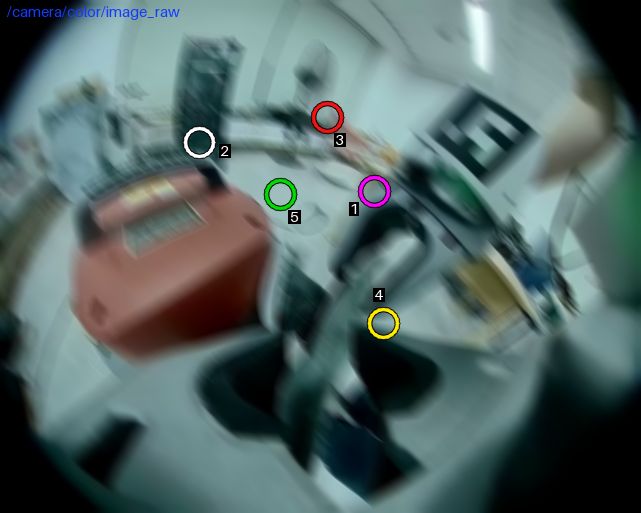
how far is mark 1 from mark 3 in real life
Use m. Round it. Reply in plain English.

The vector from mark 3 to mark 1 has a length of 3.28 m.

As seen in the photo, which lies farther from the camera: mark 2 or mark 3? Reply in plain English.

Of mark 2 and mark 3, the more remote from the camera is mark 3.

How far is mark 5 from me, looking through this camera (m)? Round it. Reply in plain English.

Along the camera's viewing axis, mark 5 is 1.11 m out.

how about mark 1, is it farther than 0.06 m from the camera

yes

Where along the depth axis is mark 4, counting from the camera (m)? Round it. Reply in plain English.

Looking through the camera, mark 4 is about 0.62 m away.

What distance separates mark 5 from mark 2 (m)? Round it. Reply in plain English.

The straight-line distance between mark 5 and mark 2 is 0.85 m.

